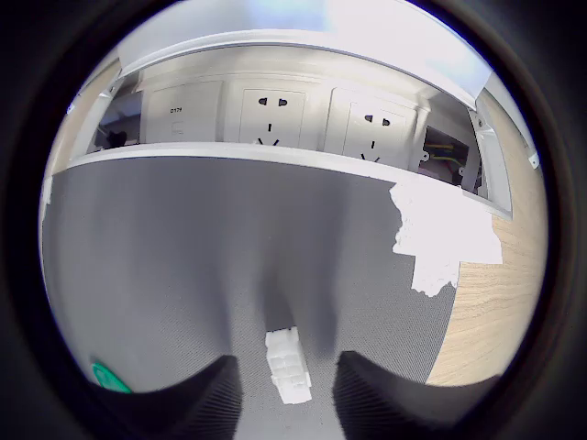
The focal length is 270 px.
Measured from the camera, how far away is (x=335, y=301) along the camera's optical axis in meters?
0.092

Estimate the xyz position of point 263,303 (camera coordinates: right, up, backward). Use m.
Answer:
(-0.012, -0.028, -0.090)

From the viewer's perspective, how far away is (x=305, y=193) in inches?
3.74

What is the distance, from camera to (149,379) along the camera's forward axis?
0.082 metres

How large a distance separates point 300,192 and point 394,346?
7.6 cm

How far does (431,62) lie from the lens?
10.6cm

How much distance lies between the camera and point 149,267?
8.9cm

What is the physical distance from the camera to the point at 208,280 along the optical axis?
0.295ft

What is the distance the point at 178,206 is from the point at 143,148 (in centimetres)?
3.8

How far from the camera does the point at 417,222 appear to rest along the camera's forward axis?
0.316 ft

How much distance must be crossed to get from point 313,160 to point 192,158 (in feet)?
0.160

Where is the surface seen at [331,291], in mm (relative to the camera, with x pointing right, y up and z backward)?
(13, -23, -92)

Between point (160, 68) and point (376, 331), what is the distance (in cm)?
23.3

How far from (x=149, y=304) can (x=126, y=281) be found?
17 mm

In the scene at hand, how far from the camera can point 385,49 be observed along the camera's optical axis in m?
0.111

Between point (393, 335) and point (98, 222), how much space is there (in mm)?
151

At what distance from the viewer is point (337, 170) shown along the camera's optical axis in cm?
9.7

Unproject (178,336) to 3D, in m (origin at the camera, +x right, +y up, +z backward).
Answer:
(-0.049, -0.046, -0.087)
